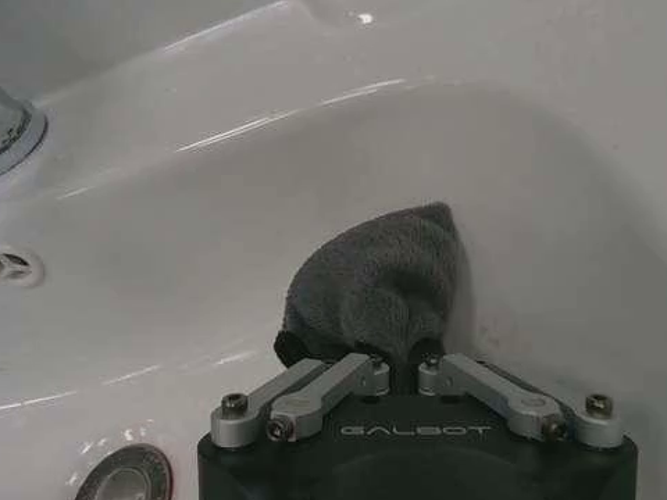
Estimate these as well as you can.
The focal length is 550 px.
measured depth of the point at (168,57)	298mm
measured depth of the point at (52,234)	275mm
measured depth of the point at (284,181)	249mm
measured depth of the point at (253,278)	290mm
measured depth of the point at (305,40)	263mm
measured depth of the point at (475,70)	211mm
